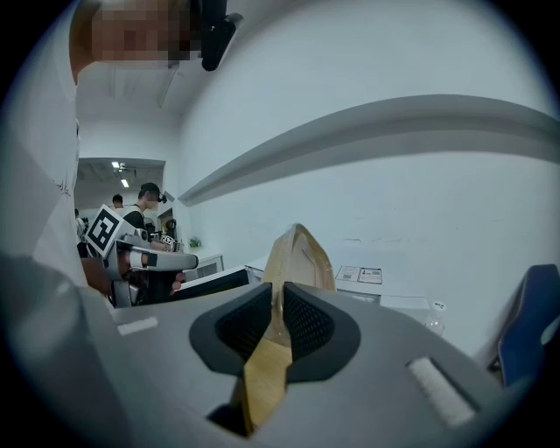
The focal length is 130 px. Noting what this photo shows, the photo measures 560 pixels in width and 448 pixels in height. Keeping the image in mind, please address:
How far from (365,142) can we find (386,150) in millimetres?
96

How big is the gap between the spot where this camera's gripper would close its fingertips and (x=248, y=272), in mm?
297

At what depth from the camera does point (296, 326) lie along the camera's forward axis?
0.085 metres

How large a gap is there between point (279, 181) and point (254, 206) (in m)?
0.274

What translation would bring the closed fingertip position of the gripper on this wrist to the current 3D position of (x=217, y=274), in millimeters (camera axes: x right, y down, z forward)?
(-168, 97, 229)

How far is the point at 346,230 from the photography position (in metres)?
0.555

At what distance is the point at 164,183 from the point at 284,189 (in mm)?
2258

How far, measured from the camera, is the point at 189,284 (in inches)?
10.69

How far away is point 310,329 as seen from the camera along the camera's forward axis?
7.2 cm

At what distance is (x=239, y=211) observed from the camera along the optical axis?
1042 mm

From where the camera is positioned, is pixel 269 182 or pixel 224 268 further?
pixel 224 268

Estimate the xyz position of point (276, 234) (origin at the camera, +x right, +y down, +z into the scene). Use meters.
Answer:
(-0.025, 0.082, 0.817)

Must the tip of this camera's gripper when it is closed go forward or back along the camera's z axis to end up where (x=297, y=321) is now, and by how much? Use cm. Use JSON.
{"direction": "back", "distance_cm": 2.3}

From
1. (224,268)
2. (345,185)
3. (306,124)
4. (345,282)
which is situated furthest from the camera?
(224,268)

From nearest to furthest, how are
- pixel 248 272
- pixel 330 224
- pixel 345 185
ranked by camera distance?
pixel 248 272 → pixel 345 185 → pixel 330 224

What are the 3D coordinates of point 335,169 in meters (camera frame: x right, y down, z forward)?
(0.256, -0.239, 0.561)

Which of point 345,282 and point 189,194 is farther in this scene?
point 189,194

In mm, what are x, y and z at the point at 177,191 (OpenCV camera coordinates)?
(-1708, -495, 1844)

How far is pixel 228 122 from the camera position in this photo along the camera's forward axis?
0.803 metres

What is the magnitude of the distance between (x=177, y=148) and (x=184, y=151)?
578mm

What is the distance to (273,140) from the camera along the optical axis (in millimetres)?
594

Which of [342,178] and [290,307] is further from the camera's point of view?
[342,178]

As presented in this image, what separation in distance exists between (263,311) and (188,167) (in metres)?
1.874

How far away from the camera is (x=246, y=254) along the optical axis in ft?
3.385

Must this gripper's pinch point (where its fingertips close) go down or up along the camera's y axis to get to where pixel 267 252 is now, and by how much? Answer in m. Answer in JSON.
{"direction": "down", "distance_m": 0.160}

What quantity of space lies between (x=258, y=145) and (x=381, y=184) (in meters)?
0.610

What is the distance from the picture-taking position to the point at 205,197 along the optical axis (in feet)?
4.805
